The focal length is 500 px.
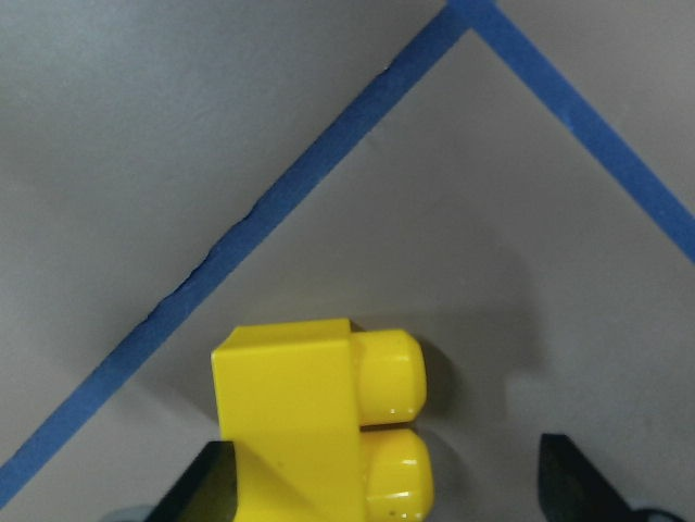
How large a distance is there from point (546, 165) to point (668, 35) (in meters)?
0.055

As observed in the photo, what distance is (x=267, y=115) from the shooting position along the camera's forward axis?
16.1 centimetres

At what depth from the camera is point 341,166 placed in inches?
6.39

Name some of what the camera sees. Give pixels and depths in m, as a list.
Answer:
- yellow block (316,419): 0.137 m

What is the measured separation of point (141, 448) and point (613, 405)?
0.161 m

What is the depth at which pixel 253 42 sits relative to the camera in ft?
0.520

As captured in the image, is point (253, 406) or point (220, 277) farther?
point (220, 277)

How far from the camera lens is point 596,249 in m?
0.165

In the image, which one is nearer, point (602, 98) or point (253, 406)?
point (253, 406)

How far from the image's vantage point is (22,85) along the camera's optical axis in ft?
0.525

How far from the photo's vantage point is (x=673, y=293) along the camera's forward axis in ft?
0.546

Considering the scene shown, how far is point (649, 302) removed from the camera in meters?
0.167

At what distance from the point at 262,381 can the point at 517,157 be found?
0.345 feet

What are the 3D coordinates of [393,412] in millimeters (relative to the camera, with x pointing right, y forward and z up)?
(12, 144, -43)

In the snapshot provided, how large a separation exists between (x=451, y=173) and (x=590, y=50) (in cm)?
5.8

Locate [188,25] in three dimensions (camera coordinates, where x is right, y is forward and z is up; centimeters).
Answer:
(-5.1, 15.8, 7.5)

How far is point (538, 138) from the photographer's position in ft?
0.530
